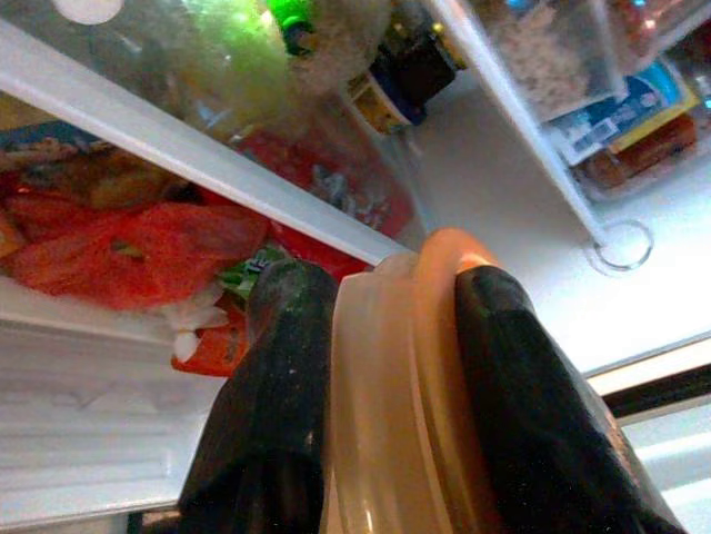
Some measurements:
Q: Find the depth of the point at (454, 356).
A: Its depth is about 7.7 centimetres.
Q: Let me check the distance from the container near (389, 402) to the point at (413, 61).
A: I get 51.9 centimetres.
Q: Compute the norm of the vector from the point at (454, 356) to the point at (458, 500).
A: I get 2.2 centimetres.
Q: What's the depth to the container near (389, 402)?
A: Looks like 7.2 centimetres.
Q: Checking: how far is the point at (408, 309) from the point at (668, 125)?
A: Approximately 35.2 centimetres.
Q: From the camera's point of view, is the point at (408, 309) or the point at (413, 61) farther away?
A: I think the point at (413, 61).
